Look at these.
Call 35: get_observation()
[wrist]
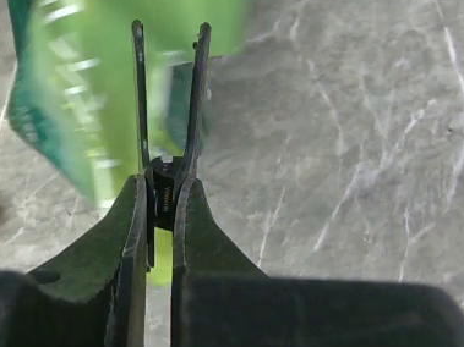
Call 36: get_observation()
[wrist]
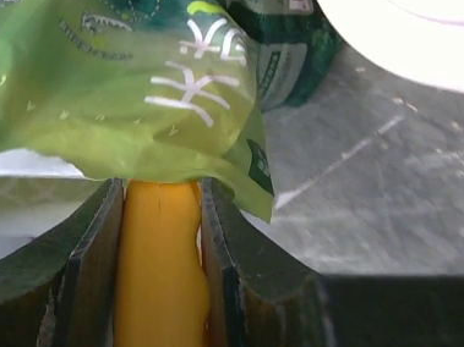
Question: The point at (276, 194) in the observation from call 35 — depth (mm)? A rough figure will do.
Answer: 407 mm

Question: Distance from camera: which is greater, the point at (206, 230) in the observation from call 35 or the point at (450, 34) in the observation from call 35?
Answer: the point at (450, 34) in the observation from call 35

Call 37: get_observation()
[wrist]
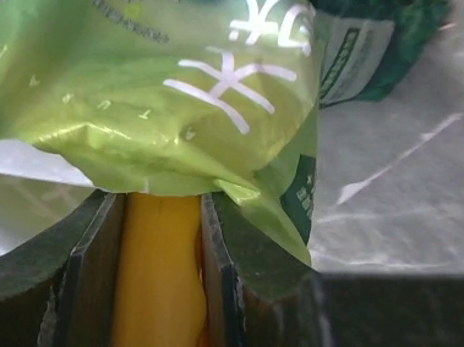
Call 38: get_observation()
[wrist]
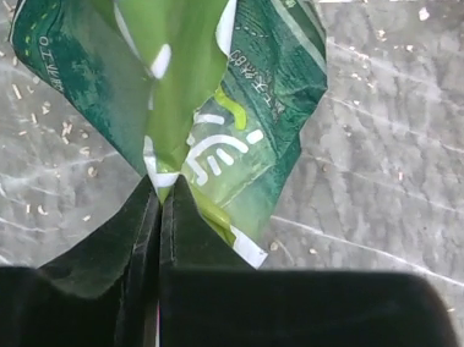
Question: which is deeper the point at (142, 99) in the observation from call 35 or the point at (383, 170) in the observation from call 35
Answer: the point at (383, 170) in the observation from call 35

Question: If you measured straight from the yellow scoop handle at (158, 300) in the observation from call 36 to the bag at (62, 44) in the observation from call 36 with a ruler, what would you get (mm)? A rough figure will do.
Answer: 109 mm

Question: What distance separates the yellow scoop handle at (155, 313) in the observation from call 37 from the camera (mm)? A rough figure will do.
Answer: 103 mm

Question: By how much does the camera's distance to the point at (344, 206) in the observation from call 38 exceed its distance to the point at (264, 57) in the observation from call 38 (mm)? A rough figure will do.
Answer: 133 mm

